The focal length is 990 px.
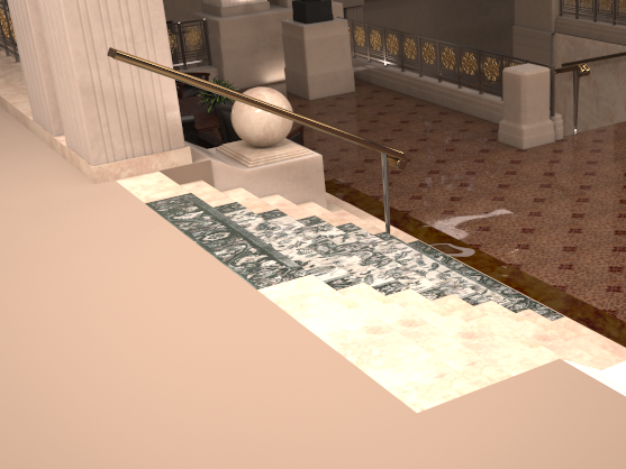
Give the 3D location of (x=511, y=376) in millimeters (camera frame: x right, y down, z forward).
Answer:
(917, 655, 4477)

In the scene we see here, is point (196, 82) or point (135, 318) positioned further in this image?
point (196, 82)

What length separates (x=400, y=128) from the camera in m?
11.8

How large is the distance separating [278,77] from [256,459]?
36.9ft

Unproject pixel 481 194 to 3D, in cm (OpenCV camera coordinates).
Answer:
(160, -38, 936)

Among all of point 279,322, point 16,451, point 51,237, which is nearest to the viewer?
point 16,451

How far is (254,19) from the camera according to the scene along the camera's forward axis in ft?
46.7

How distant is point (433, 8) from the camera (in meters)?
24.1

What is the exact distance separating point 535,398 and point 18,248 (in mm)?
3543

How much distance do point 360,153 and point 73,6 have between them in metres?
4.56

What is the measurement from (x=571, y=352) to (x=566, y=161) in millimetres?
5056

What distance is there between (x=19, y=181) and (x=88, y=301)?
249cm

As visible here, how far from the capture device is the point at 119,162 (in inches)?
291

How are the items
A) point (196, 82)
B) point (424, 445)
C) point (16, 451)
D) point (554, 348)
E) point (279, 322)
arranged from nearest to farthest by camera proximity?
point (424, 445)
point (16, 451)
point (279, 322)
point (554, 348)
point (196, 82)

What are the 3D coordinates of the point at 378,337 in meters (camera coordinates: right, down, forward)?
(0.31, 0.49, 4.68)

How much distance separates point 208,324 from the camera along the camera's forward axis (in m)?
4.98

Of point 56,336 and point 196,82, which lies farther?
point 196,82

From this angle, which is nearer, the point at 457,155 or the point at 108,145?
the point at 108,145

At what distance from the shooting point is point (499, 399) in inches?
159

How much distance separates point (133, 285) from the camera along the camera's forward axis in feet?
18.2

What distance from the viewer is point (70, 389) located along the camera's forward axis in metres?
4.48

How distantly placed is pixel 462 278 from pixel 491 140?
4.48 m

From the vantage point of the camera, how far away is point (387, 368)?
438 cm
